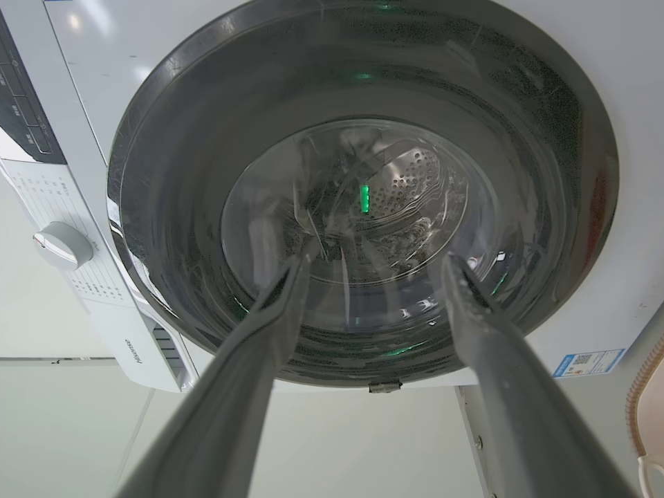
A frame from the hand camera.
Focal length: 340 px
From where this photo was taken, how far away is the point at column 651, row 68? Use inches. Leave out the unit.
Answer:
10.9
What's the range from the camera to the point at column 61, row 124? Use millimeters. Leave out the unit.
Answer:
334
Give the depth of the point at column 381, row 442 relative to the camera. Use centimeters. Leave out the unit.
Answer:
128.3
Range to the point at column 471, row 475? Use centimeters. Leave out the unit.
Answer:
117.8
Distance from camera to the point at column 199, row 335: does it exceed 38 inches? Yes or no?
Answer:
no
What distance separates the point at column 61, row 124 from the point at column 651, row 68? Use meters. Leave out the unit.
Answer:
0.556
